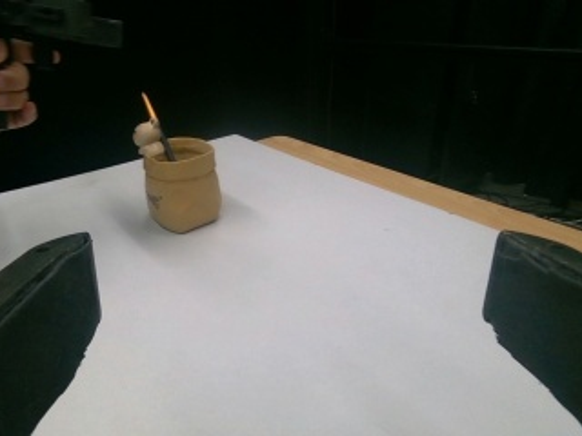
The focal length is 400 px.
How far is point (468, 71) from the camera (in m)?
1.33
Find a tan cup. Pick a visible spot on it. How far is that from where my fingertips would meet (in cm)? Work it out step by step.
Where the fingertips would meet: pixel (285, 240), depth: about 11.2 cm
Tan cup: pixel (180, 180), depth: about 37.5 cm
Ahead = object depth - fingertip depth = 37.5 - 11.2 = 26.3 cm
Right of the fingertips: about -7.8 cm
Down from the fingertips: about -4.2 cm
Distance = sqrt(ahead^2 + right^2 + down^2) = sqrt(26.3^2 + (-7.8)^2 + (-4.2)^2) = 27.8 cm
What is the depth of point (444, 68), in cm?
136.4
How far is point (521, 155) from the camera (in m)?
1.86
